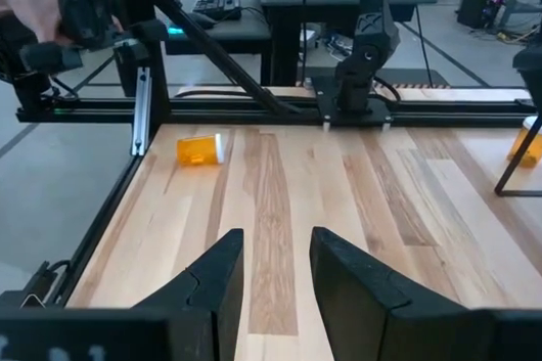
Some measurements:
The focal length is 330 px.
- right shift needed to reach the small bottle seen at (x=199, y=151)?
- no
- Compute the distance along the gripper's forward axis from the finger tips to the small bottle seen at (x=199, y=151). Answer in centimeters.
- Roughly 40 cm.
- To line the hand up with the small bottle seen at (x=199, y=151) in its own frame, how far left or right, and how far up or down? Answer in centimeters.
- Left by 8 cm, down by 7 cm.
